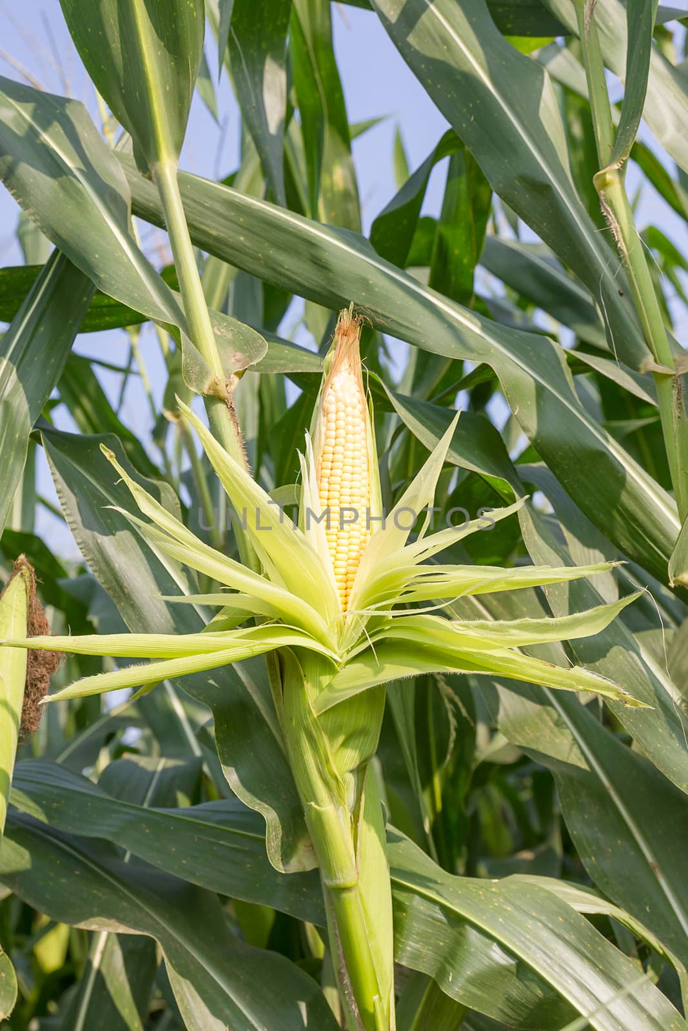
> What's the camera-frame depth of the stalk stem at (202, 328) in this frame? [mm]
595
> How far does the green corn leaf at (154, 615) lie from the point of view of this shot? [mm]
680
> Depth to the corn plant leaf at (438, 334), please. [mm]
709
